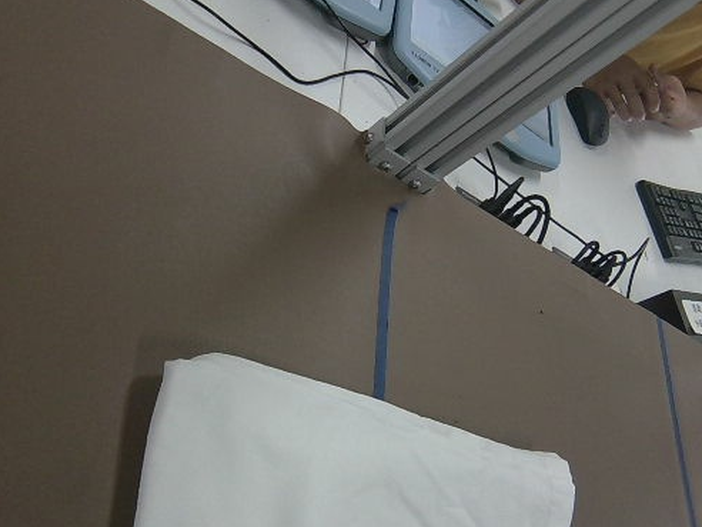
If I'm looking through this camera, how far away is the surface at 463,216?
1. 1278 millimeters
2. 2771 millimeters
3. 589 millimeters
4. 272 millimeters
3. 589 millimeters
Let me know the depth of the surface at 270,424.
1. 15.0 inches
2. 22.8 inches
1. 15.0 inches
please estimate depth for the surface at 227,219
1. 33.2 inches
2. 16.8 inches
2. 16.8 inches
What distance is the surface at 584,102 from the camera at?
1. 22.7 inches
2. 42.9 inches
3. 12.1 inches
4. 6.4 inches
2. 42.9 inches
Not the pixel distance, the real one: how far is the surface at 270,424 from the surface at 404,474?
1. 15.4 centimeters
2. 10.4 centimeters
2. 10.4 centimeters
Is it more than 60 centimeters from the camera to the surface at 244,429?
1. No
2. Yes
1. No
